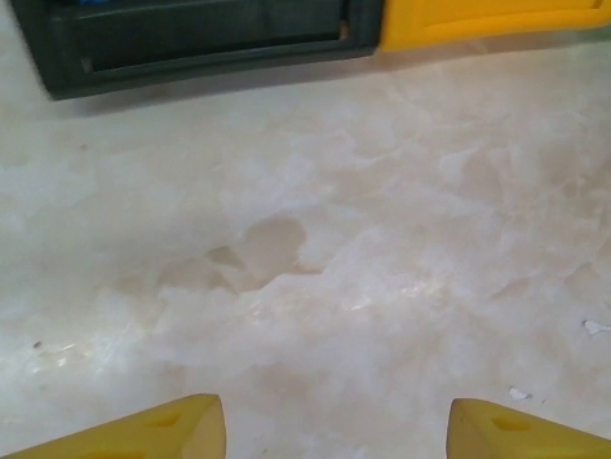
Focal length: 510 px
Prompt: how much to nudge the hand left or right for the black container at (212, 32)
Measure in centimeters.
Response: left 4.3

Prompt: To point directly at the black container at (212, 32), which way does the arm need to shift in the wrist camera view, upward or downward?
Response: up

